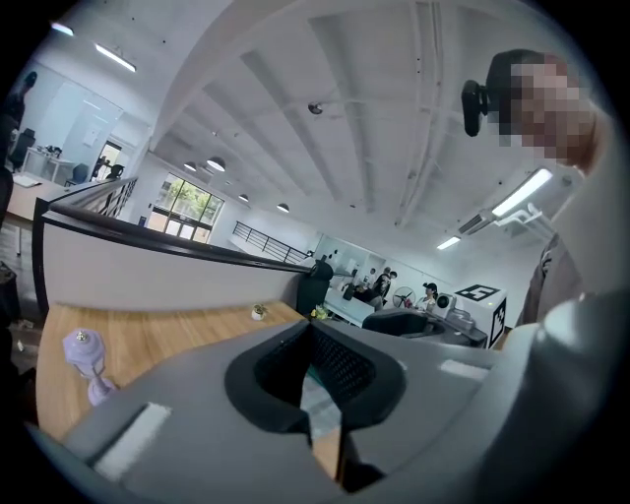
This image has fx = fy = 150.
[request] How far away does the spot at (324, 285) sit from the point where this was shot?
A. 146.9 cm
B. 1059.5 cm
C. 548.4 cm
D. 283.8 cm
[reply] A
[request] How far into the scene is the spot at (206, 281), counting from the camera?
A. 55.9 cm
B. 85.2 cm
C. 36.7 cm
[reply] A
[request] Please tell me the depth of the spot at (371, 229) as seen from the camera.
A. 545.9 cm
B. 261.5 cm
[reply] A
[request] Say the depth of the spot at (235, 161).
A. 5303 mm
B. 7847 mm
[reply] A
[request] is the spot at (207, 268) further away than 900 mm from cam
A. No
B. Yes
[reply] A
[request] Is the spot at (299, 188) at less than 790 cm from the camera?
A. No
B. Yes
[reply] B
